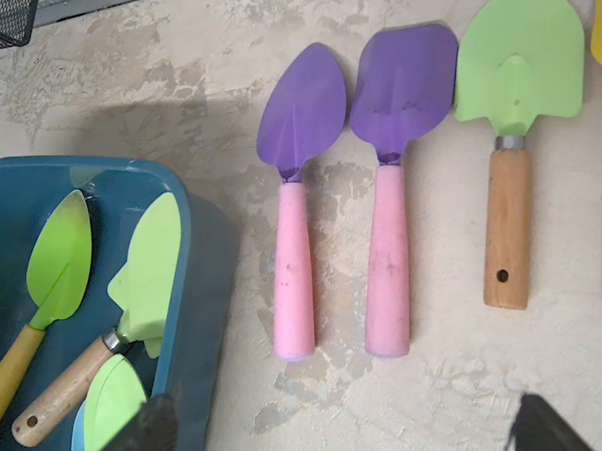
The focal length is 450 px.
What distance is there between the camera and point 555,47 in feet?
0.791

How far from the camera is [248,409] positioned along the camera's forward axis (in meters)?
0.313

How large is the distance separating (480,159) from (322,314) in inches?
5.35

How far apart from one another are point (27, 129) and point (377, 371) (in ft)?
1.449

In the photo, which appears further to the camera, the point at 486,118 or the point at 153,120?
the point at 153,120

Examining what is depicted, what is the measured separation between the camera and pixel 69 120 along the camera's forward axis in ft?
1.539

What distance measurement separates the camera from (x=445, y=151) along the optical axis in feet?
0.902

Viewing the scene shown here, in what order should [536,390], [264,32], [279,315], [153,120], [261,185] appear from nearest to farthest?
1. [536,390]
2. [279,315]
3. [261,185]
4. [264,32]
5. [153,120]

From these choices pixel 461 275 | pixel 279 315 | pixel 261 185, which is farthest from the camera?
pixel 261 185

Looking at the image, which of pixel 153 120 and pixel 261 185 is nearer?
pixel 261 185

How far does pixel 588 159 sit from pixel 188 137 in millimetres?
298

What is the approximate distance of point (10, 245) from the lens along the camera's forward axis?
0.424 metres

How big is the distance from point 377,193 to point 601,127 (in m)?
0.131

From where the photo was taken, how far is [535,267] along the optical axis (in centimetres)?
24.0

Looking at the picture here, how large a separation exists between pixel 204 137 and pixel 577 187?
0.277 meters

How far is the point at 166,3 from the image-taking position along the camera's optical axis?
17.12 inches

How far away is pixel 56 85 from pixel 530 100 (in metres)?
0.472

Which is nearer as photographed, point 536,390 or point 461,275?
point 536,390

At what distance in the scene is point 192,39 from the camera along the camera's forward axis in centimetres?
40.6

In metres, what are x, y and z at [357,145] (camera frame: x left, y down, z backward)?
(-0.040, -0.053, -0.306)

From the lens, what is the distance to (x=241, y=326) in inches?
12.88

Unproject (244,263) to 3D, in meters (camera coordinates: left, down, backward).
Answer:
(0.039, 0.024, -0.336)

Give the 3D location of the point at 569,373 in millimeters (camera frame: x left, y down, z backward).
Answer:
(-138, 70, -226)
